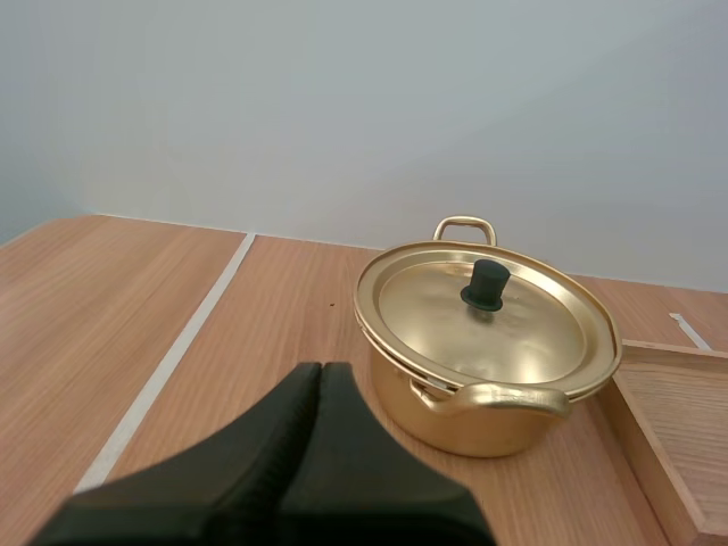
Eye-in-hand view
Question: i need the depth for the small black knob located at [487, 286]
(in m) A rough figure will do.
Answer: 0.27 m

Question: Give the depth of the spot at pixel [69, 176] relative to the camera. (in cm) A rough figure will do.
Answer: 47 cm

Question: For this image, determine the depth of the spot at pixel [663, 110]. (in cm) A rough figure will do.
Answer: 40 cm

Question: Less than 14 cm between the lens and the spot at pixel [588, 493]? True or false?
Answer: False

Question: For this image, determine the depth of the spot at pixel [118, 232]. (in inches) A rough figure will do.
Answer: 19 in

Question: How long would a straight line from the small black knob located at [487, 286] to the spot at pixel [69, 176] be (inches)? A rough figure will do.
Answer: 18 in

